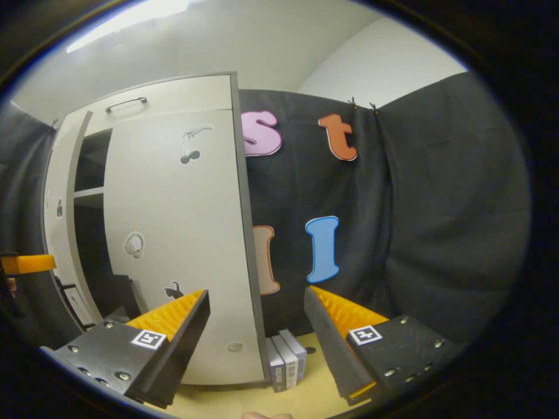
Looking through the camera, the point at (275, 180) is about 642 millimetres away.
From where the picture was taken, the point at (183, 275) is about 245 millimetres away.
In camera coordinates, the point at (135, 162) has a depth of 239 millimetres.
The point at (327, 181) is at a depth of 704 millimetres.
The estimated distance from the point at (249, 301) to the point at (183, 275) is 118 millimetres.
